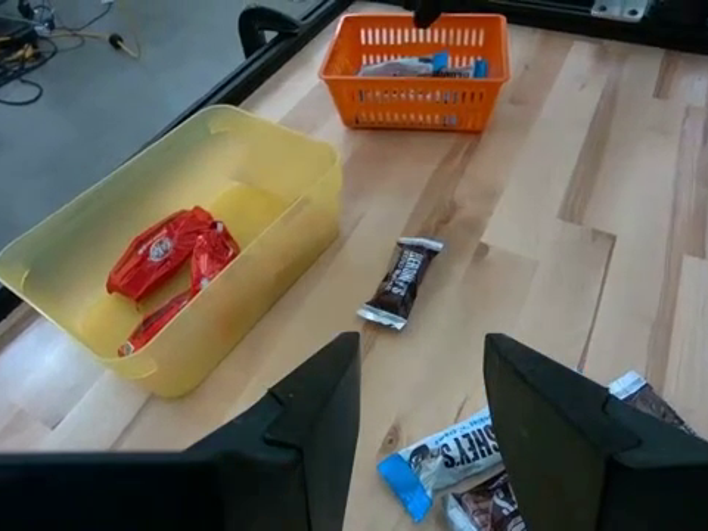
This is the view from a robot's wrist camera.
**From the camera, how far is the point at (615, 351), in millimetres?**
274 millimetres or so.

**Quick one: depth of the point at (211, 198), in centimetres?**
Depth: 38.7 centimetres.

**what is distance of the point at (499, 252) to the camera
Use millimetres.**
The camera is 329 millimetres from the point at (499, 252).

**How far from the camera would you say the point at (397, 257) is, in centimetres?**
Looks like 32.4 centimetres.

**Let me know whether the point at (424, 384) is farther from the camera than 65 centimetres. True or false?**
false

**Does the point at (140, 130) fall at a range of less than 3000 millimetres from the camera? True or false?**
true

